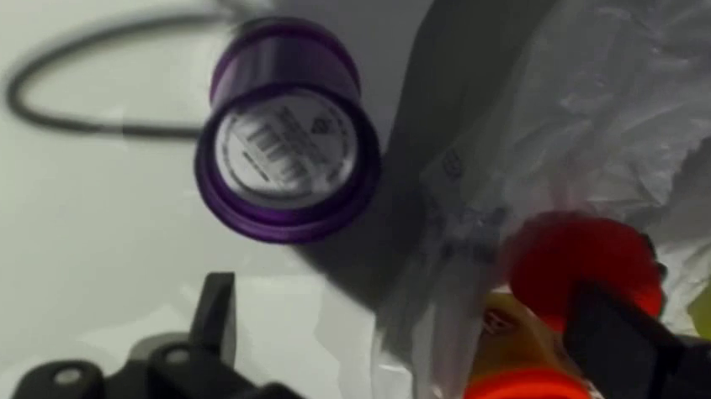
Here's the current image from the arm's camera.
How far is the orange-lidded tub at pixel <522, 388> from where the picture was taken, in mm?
210

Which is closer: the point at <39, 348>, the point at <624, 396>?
point at <624, 396>

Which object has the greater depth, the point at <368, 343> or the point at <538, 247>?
point at <368, 343>

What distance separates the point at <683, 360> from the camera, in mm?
122

